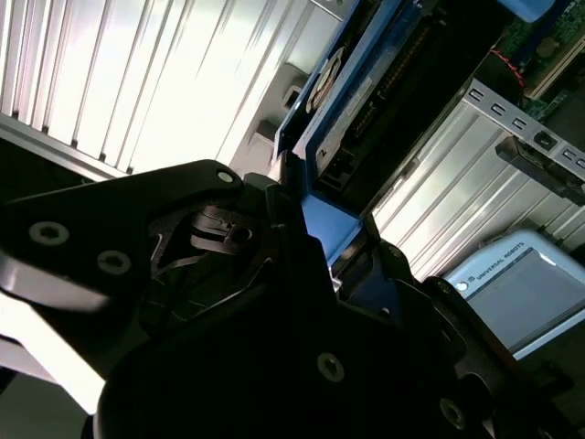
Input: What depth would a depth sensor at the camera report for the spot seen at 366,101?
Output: About 124 mm
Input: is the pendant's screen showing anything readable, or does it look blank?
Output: Looks blank
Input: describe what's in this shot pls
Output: A black robot gripper is in front of blue-trimmed hardware on a ribbed metal surface, with a Universal Robots pendant to the right and part of a green circuit board at the top right.
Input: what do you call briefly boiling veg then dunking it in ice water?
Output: Blanching
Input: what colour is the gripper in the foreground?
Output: Black
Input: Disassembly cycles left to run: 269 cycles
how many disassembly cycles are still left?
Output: 269 cycles
